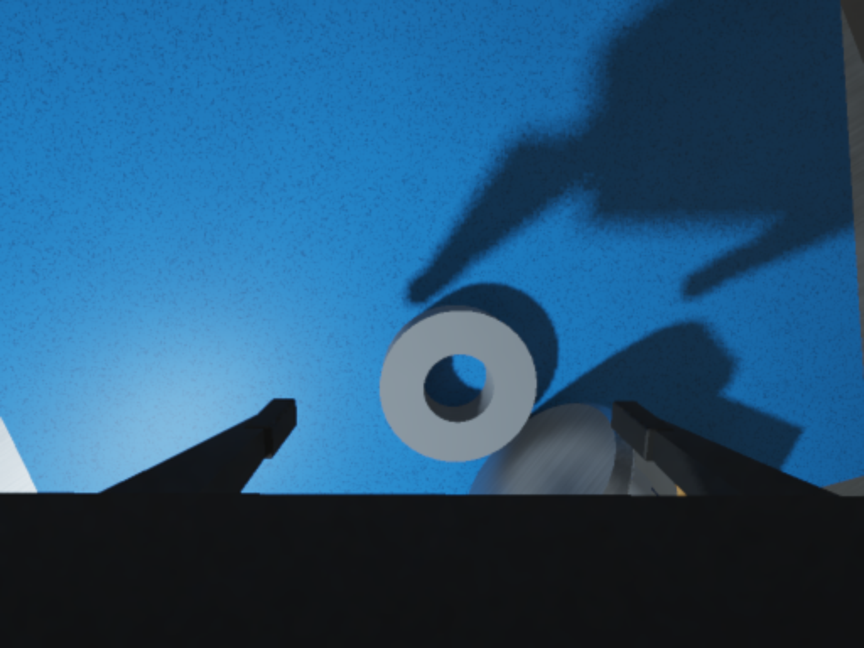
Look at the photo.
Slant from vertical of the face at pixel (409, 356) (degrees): 90°
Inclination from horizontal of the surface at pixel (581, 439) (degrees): 90°
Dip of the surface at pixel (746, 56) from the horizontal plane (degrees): 0°
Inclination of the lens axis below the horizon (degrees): 79°
